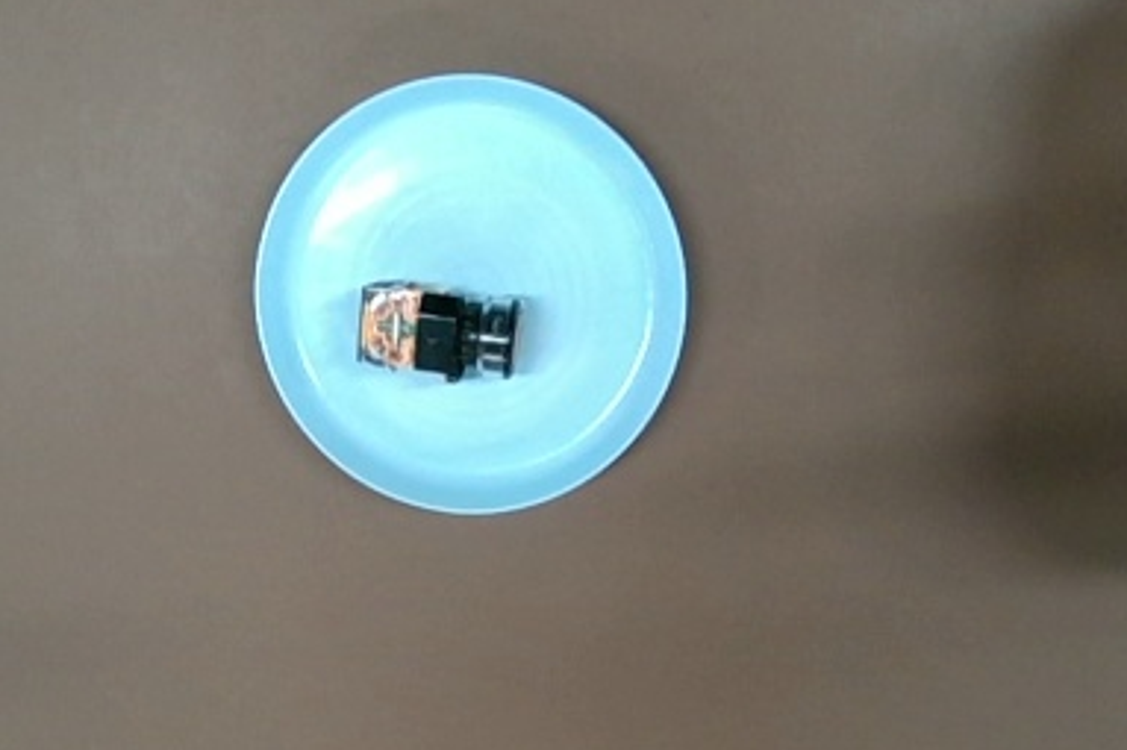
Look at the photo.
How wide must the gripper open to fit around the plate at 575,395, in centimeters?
About 19cm, judging by the image.
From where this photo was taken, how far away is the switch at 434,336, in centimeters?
Estimated at 48cm.
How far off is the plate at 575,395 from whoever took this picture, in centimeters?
About 51cm from the camera.
